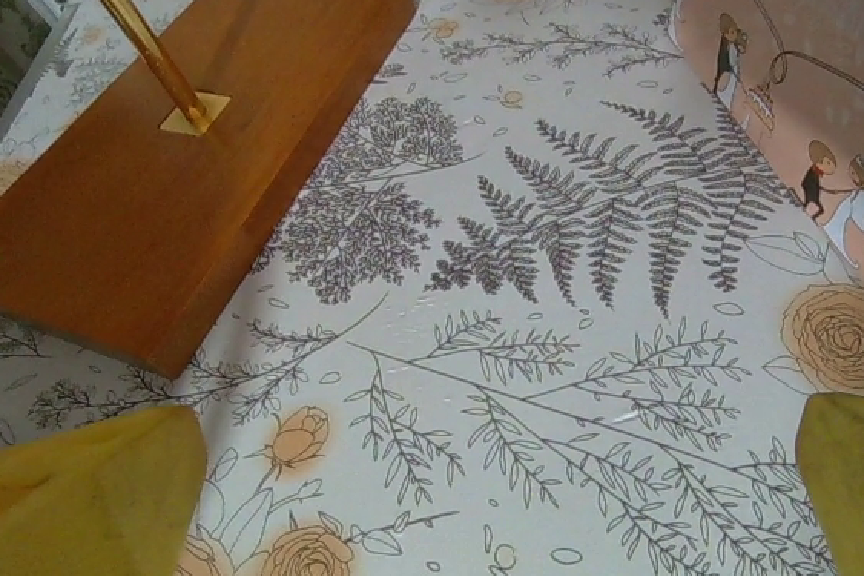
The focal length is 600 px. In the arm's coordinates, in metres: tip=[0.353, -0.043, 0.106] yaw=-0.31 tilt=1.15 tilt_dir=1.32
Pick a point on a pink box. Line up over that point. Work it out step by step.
Pink box: pixel (824, 2)
Where the gripper would land: (543, 545)
Offset right in the picture ~ 0.094 m
Offset up in the picture ~ 0.119 m
Picture right, in the arm's axes = (cos(yaw), sin(yaw)) = (cos(-0.31), sin(-0.31)) = (0.952, -0.305)
Picture up, in the arm's axes = (-sin(yaw), cos(yaw)) = (0.305, 0.952)
Move = offset right * picture right + offset up * picture up = 0.094 * (0.952, -0.305) + 0.119 * (0.305, 0.952) = (0.126, 0.085) m
Goal = tip + move = (0.353, -0.043) + (0.126, 0.085) = (0.479, 0.042) m
Length of the move = sqrt(0.126**2 + 0.085**2) = 0.152 m
Already lined up (within 0.02 m)? 0.152 >= 0.02, so no
